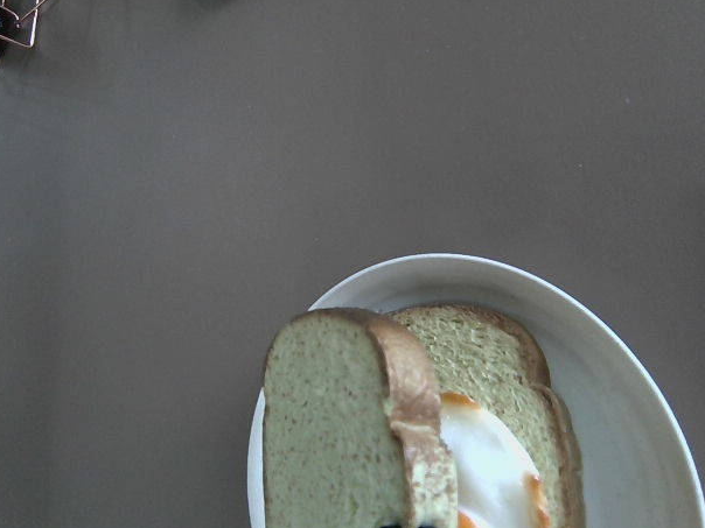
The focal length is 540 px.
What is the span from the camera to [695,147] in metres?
0.203

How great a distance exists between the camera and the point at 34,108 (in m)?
0.539

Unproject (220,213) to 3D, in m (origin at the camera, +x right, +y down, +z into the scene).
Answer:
(-0.087, -0.033, 0.357)

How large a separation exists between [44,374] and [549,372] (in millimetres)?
423

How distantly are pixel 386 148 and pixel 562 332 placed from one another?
5.18 inches

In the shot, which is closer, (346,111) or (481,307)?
(481,307)

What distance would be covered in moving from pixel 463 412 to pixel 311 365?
91 millimetres

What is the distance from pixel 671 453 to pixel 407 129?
0.185 m

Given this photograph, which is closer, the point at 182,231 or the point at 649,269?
the point at 649,269

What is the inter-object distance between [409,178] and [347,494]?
17.8cm

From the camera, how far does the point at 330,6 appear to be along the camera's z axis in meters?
0.321

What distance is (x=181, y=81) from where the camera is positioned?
39.9cm

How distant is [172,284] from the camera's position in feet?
1.236

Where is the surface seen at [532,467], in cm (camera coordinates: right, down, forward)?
(6.7, 7.6, 20.0)

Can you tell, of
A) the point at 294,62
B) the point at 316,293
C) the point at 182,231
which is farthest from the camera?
the point at 182,231

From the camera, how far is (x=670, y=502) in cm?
18.4

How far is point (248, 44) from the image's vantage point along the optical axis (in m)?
0.361

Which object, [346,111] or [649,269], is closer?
[649,269]

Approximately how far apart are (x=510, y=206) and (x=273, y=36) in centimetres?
20.1

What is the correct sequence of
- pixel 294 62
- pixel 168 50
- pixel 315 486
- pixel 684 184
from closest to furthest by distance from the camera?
pixel 315 486 < pixel 684 184 < pixel 294 62 < pixel 168 50

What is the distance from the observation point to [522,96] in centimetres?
24.5

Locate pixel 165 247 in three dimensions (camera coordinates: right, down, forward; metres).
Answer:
(-0.133, -0.012, 0.386)

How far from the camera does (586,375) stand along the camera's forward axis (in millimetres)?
211
